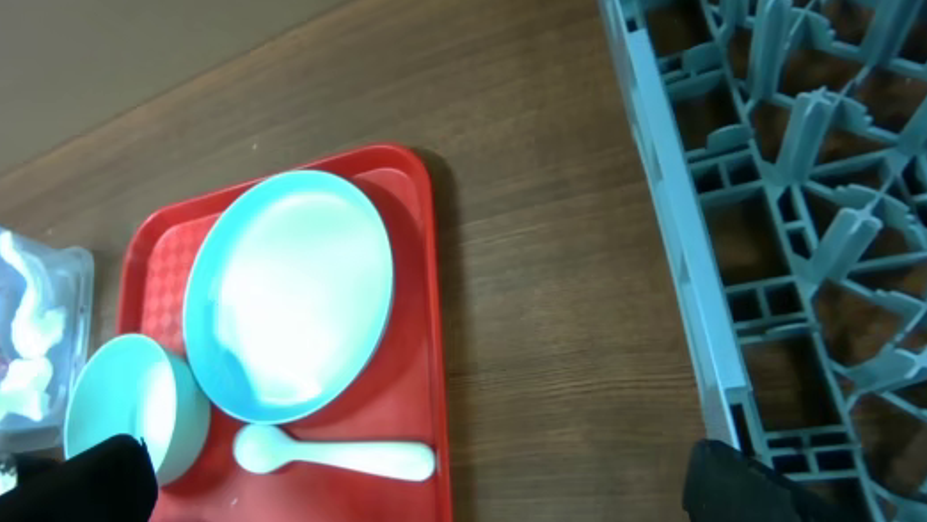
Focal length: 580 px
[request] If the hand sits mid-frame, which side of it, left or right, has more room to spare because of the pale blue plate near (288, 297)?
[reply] right
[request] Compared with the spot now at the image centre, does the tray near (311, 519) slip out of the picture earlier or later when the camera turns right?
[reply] earlier
